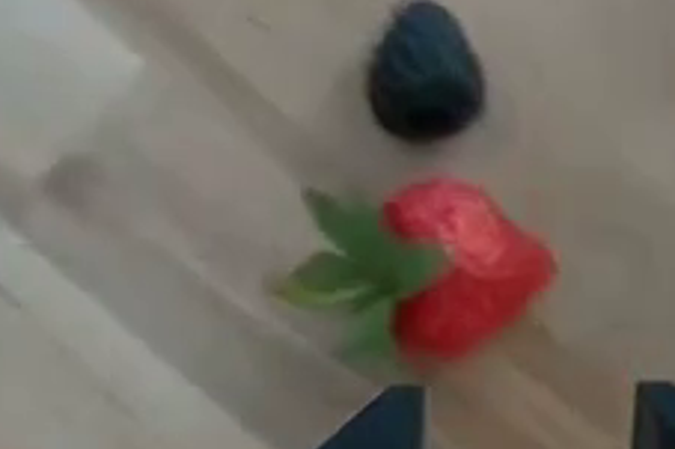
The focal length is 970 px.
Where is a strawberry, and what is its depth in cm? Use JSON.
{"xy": [435, 269], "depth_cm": 17.5}
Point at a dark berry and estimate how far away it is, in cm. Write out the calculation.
Location: (426, 75)
Endpoints: (392, 19), (451, 136)
Span in pixels = sqrt((451 - 392)**2 + (136 - 19)**2) = 131 px
Real span ~ 2.5 cm
Depth = focal length * real span / span in pixels = 970 * 2.5 / 131 = 18.5 cm
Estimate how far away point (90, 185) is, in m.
0.20
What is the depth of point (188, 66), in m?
0.20
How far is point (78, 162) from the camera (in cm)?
20.2
